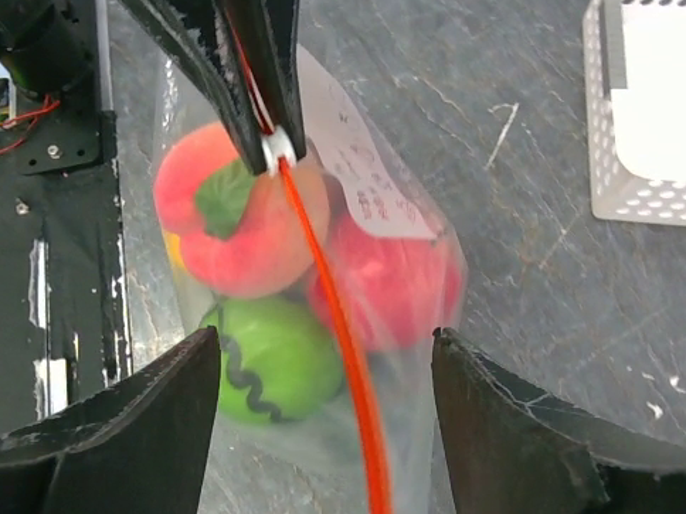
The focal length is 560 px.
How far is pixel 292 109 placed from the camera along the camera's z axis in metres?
0.176

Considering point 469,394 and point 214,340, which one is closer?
point 469,394

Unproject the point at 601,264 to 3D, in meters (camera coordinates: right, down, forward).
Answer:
(0.190, 0.005, 0.408)

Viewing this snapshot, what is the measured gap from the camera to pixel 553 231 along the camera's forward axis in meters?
0.418

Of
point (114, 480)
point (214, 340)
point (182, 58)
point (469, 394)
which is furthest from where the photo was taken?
point (182, 58)

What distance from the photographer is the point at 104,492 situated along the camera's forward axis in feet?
0.235

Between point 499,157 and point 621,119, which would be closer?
point 621,119

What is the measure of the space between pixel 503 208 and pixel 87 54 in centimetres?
37.2

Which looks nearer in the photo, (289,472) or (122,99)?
(289,472)

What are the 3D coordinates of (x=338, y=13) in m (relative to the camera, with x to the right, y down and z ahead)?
(-0.005, -0.218, 0.498)

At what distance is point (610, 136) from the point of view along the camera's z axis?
390mm

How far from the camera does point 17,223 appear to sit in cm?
43.1

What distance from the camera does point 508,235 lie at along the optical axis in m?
0.418

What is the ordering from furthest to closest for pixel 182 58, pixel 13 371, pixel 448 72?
pixel 448 72 > pixel 13 371 > pixel 182 58

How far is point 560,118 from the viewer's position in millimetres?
452

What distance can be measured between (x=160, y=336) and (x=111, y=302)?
0.048m

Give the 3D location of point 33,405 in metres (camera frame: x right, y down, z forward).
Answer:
(-0.219, 0.105, 0.381)

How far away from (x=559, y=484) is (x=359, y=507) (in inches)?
12.55

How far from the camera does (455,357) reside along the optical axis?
0.405 ft

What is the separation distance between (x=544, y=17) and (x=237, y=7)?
0.413 m

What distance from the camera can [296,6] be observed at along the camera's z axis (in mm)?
157

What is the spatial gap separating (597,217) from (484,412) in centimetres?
36.6

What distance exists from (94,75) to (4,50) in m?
0.082
